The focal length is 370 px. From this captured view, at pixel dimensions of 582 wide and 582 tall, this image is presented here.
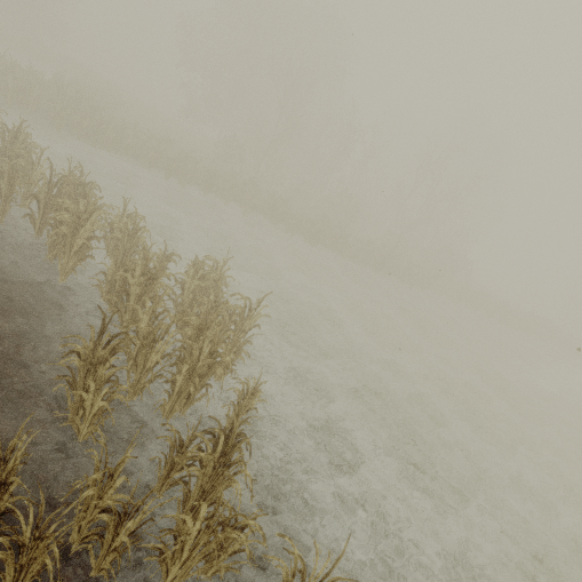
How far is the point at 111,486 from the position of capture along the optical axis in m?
4.01

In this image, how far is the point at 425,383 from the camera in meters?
14.1

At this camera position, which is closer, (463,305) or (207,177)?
(207,177)

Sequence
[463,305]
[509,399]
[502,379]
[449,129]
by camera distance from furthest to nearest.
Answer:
1. [449,129]
2. [463,305]
3. [502,379]
4. [509,399]

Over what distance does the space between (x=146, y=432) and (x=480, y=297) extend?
32.8 meters

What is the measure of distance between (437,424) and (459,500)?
303 cm

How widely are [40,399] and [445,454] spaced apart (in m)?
9.94

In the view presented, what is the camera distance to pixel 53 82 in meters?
20.6

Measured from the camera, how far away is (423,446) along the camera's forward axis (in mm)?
10057

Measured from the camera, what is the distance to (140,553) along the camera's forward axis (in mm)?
4412

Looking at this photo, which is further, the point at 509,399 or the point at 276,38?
the point at 276,38

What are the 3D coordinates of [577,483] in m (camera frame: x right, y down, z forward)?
(10.35, 6.94, 13.20)

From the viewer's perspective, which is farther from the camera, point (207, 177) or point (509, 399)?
point (207, 177)

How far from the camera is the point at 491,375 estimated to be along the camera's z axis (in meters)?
19.2

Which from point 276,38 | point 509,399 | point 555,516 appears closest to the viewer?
point 555,516

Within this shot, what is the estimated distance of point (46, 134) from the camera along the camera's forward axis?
17417 millimetres

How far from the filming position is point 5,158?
379 inches

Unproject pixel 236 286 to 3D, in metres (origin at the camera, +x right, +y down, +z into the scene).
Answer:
(-1.97, -0.16, 13.07)

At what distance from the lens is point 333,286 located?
63.1ft

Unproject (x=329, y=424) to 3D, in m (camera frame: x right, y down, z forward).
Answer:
(0.93, 3.21, 8.71)
